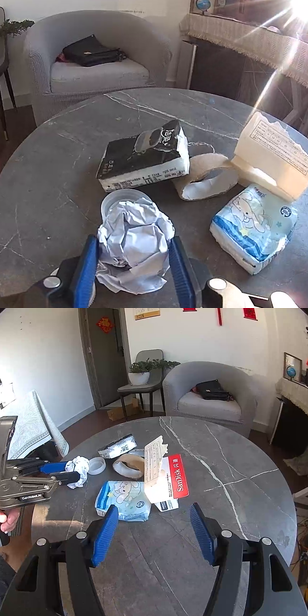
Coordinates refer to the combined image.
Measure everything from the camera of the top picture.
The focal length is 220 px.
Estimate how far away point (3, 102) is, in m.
1.371
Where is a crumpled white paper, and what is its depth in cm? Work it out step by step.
Position in the image: (135, 235)
Edge pixels: (96, 236), (168, 248)
Apparent size = √((168 - 96)² + (248 - 236)²) = 73 px
Physical size ≈ 3.9 cm
Distance from the camera = focal length × physical size / apparent size = 220 × 3.9 / 73 = 11.8 cm
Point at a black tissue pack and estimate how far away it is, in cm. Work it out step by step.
Position in the image: (142, 160)
Edge pixels: (96, 176), (187, 144)
Apparent size = √((187 - 96)² + (176 - 144)²) = 96 px
Physical size ≈ 7.9 cm
Distance from the camera = focal length × physical size / apparent size = 220 × 7.9 / 96 = 18.1 cm
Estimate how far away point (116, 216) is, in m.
0.120
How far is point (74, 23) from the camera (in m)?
1.047
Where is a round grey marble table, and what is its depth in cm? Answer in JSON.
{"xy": [49, 178], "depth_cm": 19.9}
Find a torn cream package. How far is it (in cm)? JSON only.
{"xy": [274, 160], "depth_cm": 15.6}
